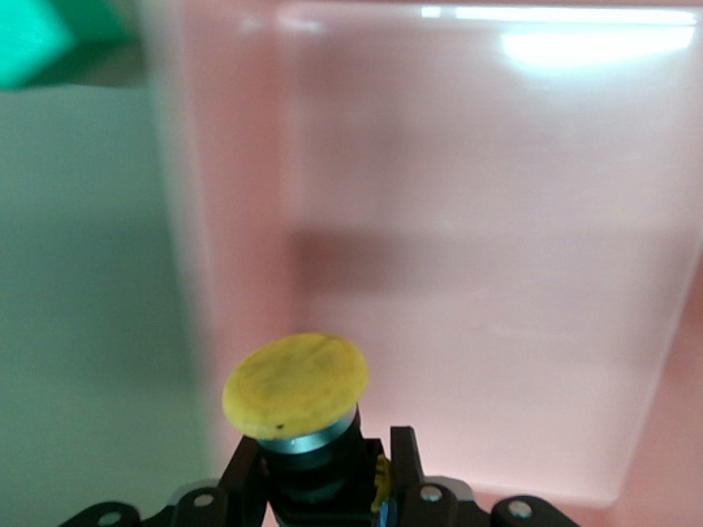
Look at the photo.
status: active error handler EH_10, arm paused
Q: Less than 34 centimeters from the camera: is that where the point at (218,98) is?
A: Yes
Q: What's the z-distance of the point at (560,138) from the camera? Reply in plain English.
A: It's about 24.3 centimeters away.
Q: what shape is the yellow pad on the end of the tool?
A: It's a round, flat disc.
Q: Is the point at (70,384) set back farther from the camera than the point at (412,65)?
A: Yes
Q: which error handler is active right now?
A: The active error handler is EH_10.
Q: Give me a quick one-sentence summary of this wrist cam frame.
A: A gripper with a yellow-faced suction-cup-like tip is over a blurry, empty-looking pink bin, with a grey-green surface and a bit of a green object off to the left.
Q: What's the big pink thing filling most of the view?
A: A pink plastic bin or tray
Q: From the camera's point of view, is the point at (296,381) or the point at (609,69) farther away? Reply in plain English.
A: the point at (609,69)
